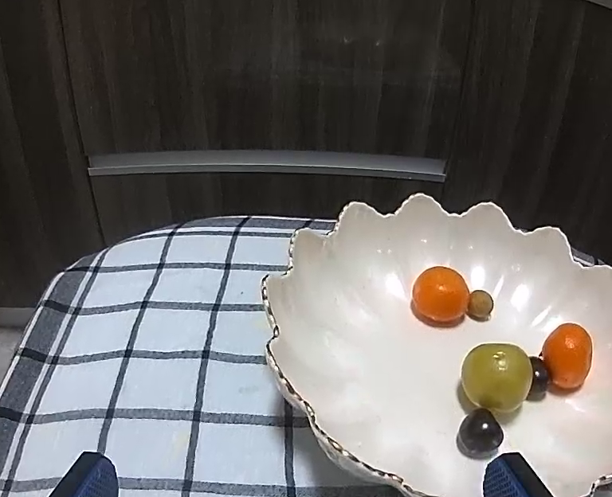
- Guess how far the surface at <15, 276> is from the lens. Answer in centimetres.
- 89.2 centimetres
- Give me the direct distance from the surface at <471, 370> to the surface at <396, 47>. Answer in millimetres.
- 513 millimetres
